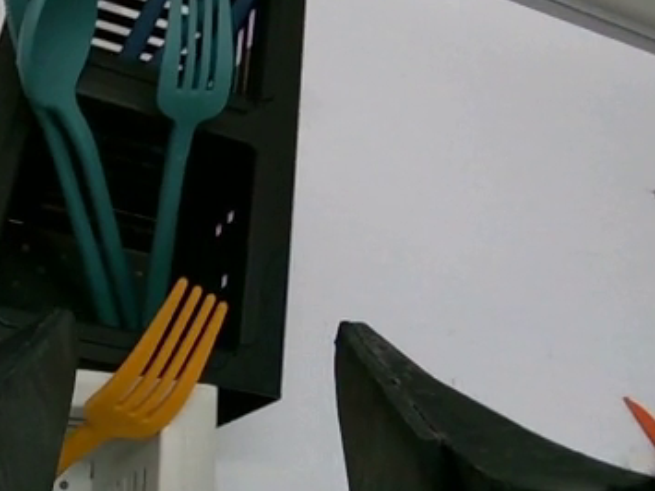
the teal fork at pixel (196, 74) offset left or right of the gripper: 0.5 cm left
the teal fork at pixel (196, 74) forward separation from the gripper tips along the gripper's axis: 10.4 cm
